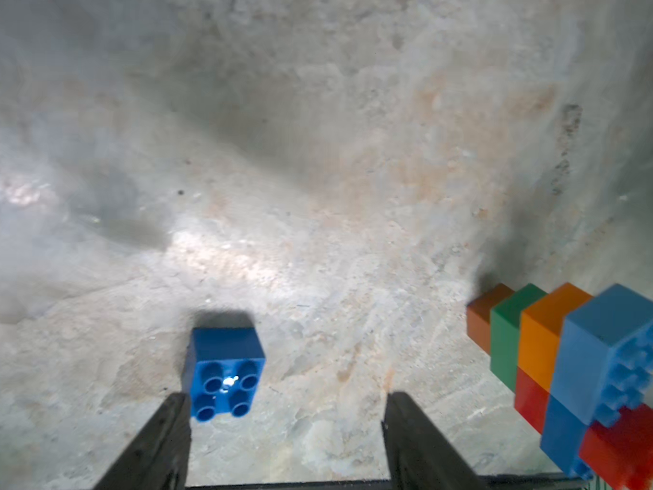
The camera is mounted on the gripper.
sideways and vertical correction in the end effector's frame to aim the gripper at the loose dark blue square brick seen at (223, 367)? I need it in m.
left by 0.027 m, down by 0.027 m
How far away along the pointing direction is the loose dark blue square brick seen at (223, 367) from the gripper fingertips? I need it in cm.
3.5 cm
